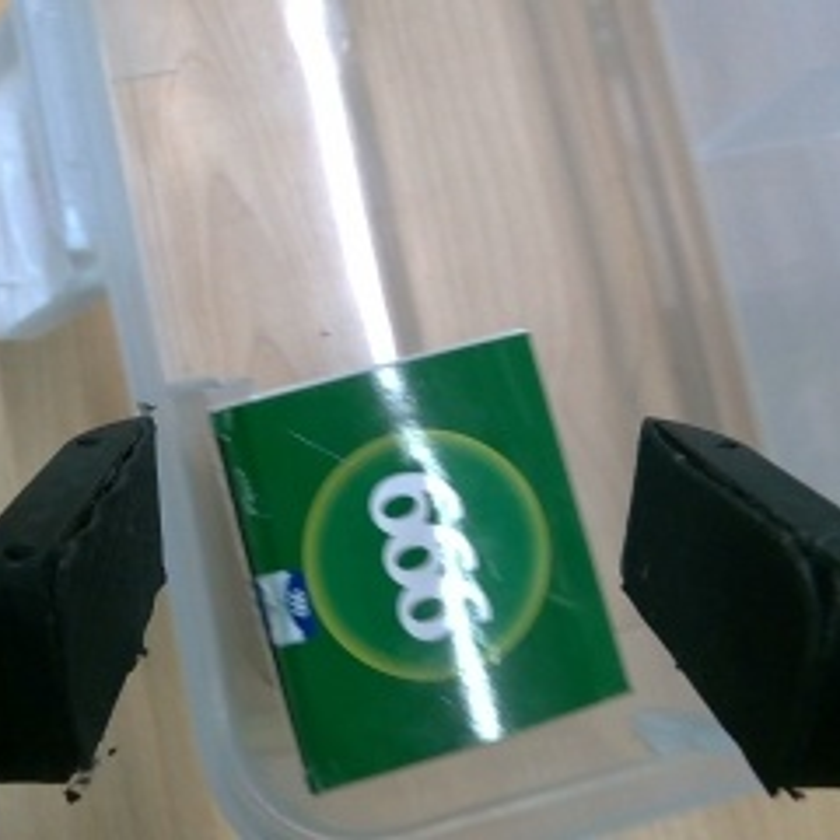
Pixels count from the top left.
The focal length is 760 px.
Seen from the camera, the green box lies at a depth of 0.165 m.
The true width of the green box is 0.073 m.
